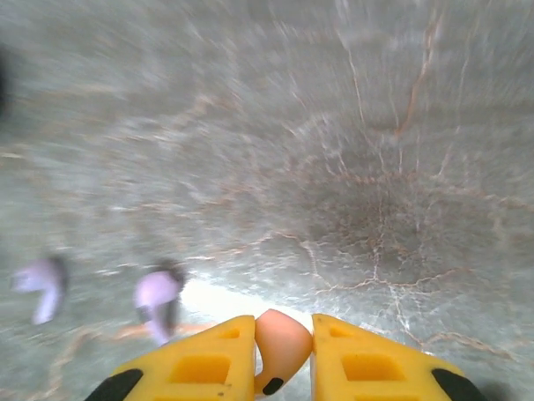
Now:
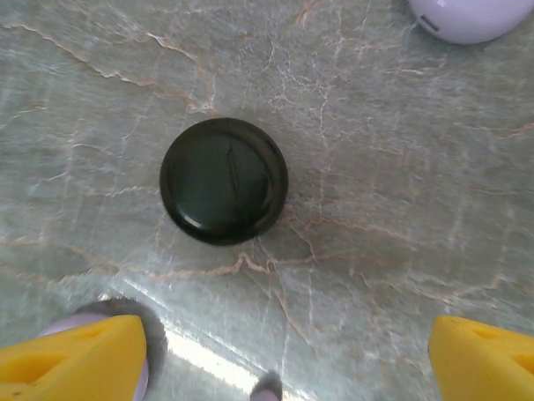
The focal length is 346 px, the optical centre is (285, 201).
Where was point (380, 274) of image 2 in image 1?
[101, 130]
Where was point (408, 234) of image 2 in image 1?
[113, 85]
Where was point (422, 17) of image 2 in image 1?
out of view
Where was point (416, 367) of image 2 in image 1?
[155, 209]
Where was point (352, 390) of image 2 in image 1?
[112, 244]
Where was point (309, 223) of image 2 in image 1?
[35, 102]
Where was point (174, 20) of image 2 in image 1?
out of view
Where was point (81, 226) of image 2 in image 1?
out of view
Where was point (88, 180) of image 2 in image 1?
out of view
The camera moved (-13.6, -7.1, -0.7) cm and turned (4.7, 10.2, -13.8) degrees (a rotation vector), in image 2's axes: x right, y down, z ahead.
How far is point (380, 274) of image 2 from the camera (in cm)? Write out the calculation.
Match in image 1: (101, 130)
Lens distortion: small
With the camera's turn undone = (101, 130) rotated by (-4.7, -10.2, 13.8) degrees = (40, 99)
Disparity in x = 40 - 380 = -340 px
Pixels from centre = 40 - 285 = -245 px
Depth = (focal length × move right - pixels from centre × move ahead) / disparity = (346 × (-13.6) - (-245) × (-0.7)) / (-340) = (-4705.6 - 171.5) / (-340) = -4877.1 / (-340) = 14.3 cm
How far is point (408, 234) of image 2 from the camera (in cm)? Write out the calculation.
Match in image 1: (113, 85)
Lens distortion: small
With the camera's turn undone = (113, 85) rotated by (-4.7, -10.2, 13.8) degrees = (69, 58)
Disparity in x = 69 - 408 = -339 px
Pixels from centre = 69 - 285 = -216 px
Depth = (focal length × move right - pixels from centre × move ahead) / disparity = (346 × (-13.6) - (-216) × (-0.7)) / (-339) = (-4705.6 - 151.2) / (-339) = -4856.8 / (-339) = 14.3 cm
